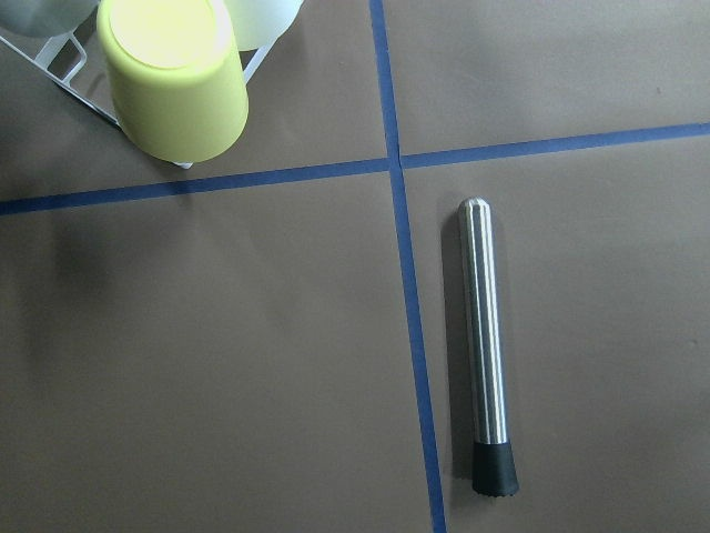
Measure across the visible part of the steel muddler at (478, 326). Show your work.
True span: about 20.6 cm
Edges: (466, 200), (496, 496)
Apparent span = sqrt((496 - 466)^2 + (496 - 200)^2) = 298 px
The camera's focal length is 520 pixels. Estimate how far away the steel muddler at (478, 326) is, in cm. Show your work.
Depth = focal length * true span / apparent span = 520 * 20.6 / 298 = 35.9 cm
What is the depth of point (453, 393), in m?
0.38
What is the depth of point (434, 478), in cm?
37.5
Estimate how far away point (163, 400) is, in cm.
37.2
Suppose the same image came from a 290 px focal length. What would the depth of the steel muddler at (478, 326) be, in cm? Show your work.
Depth = focal length * true span / apparent span = 290 * 20.6 / 298 = 20.0 cm
